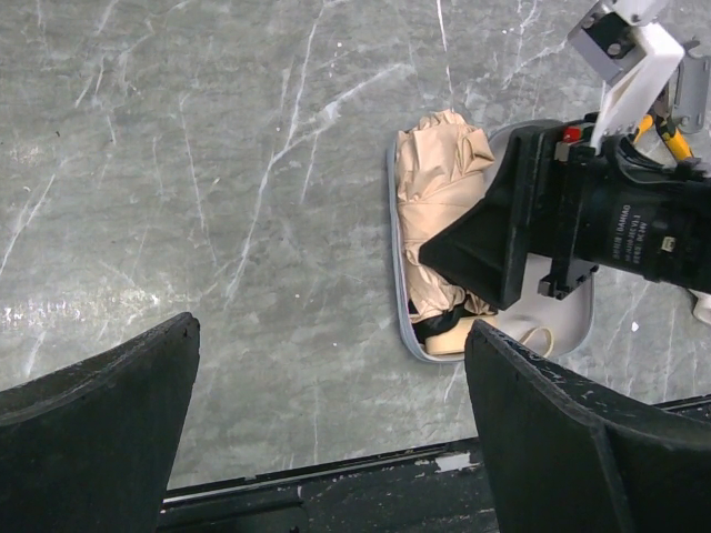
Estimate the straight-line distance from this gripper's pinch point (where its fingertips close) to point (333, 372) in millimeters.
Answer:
202

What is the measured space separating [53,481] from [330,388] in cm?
27.0

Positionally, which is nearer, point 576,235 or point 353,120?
point 576,235

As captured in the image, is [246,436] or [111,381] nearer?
[111,381]

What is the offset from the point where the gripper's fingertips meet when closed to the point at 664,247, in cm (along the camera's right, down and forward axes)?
(15.7, -2.8, 8.3)

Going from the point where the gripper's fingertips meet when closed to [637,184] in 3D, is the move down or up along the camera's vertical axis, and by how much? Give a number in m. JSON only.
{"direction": "up", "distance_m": 0.059}

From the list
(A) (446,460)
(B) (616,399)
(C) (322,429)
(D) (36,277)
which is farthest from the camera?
(A) (446,460)

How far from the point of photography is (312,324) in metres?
0.34

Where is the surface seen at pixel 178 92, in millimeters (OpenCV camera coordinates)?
(-125, -123, 338)

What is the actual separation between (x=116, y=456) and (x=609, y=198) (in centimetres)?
24.6

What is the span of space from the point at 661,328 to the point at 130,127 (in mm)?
493

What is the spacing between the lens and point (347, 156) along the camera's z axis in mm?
375

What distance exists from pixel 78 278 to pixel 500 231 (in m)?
0.26

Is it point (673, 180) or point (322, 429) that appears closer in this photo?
point (673, 180)

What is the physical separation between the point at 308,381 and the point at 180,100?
21.8 cm

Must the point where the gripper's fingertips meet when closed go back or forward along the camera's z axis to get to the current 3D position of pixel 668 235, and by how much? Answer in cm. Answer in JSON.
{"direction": "forward", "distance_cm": 8.1}

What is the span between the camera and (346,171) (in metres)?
0.37

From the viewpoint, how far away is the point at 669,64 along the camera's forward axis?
0.24 metres

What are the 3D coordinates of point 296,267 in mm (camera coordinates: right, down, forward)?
(-43, 0, 346)

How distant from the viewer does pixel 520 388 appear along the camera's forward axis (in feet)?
0.33

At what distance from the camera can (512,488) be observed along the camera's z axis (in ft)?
0.33

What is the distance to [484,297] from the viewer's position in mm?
307

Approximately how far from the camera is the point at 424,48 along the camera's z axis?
420 mm

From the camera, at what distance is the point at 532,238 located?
280 millimetres

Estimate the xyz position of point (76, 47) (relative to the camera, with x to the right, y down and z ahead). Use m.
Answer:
(-0.188, -0.148, 0.320)

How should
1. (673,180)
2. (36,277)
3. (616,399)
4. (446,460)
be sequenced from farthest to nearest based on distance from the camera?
1. (446,460)
2. (36,277)
3. (673,180)
4. (616,399)

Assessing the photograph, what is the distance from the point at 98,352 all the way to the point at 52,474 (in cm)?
24.5
